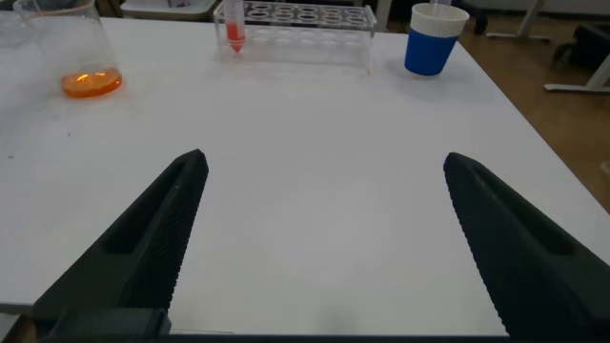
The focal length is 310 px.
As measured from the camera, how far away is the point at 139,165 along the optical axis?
1.050 ft

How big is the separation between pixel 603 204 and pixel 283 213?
1626 mm

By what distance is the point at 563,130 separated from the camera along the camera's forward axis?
1.688 metres

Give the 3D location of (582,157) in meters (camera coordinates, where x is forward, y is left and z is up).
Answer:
(1.512, -1.385, 0.085)

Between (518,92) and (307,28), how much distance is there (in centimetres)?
201.4

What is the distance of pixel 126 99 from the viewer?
1.338ft

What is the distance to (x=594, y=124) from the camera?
1.744 metres

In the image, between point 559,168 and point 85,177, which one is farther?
point 559,168

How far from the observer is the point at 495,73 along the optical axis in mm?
2160

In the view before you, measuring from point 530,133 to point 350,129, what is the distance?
0.758 ft

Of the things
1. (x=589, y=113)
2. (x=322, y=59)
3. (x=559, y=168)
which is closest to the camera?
(x=559, y=168)

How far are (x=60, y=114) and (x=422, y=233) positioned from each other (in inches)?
17.17

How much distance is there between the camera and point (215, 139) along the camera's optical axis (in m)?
0.355

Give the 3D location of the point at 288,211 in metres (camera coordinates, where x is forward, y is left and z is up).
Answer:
(0.285, 0.013, -0.034)

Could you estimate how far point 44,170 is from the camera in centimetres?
30.9

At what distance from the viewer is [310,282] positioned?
0.238 m

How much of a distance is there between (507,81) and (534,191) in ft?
7.240

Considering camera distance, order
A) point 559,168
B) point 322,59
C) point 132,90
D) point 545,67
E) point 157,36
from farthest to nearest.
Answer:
point 545,67, point 157,36, point 322,59, point 132,90, point 559,168

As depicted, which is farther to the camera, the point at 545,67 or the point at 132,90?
the point at 545,67

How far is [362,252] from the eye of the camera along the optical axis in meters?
0.259

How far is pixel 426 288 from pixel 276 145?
0.684ft

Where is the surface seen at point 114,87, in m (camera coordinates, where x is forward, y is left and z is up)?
(0.420, 0.257, 0.120)
